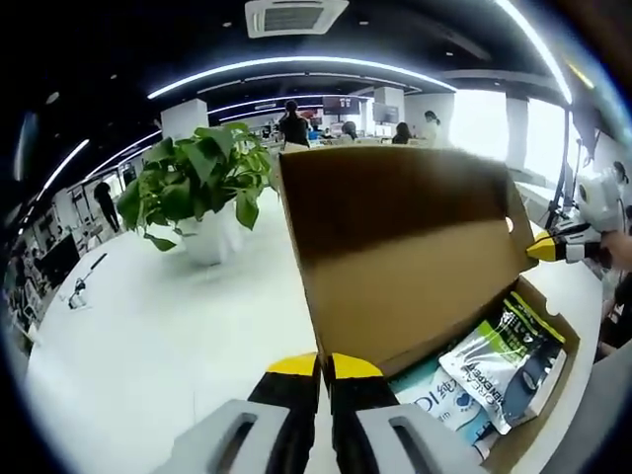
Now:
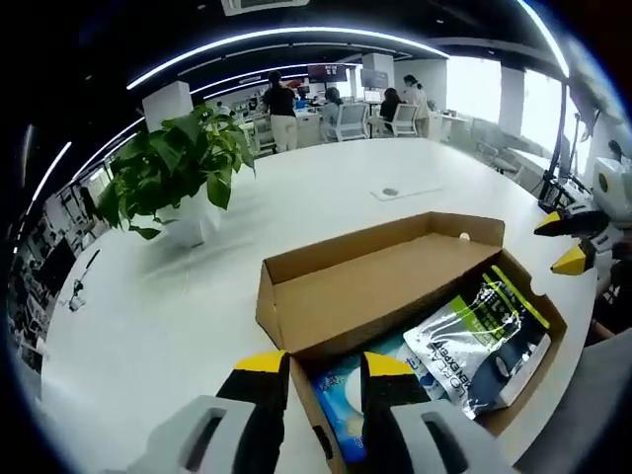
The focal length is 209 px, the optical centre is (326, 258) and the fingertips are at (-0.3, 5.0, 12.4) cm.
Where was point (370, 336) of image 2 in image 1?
[408, 364]
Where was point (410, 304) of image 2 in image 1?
[441, 334]
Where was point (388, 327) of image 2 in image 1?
[423, 354]
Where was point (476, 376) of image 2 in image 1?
[508, 391]
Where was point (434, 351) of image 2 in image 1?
[467, 372]
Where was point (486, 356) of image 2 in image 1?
[514, 373]
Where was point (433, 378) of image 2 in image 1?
[469, 398]
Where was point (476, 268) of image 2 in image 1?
[498, 295]
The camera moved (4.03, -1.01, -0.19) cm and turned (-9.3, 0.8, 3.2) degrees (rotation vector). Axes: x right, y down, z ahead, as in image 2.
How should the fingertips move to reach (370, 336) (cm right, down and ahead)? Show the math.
Match in image 1: (408, 364)
Lens distortion: too large to triangulate
Estimated depth ~ 18.5 cm
Right of the camera ~ 4.2 cm
Down from the camera ~ 7.4 cm
From the fingertips = (right, down, depth) - fingertips = (4.2, 7.4, 18.5) - (-0.3, 5.0, 12.4) = (4.5, 2.4, 6.1) cm
Would closing now pinch that exact spot? no
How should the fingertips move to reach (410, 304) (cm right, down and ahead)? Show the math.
Match in image 1: (441, 334)
Lens distortion: too large to triangulate
Estimated depth ~ 17.5 cm
Right of the camera ~ 7.6 cm
Down from the camera ~ 4.2 cm
From the fingertips = (right, down, depth) - fingertips = (7.6, 4.2, 17.5) - (-0.3, 5.0, 12.4) = (7.9, -0.8, 5.1) cm
Would closing now pinch that exact spot? no
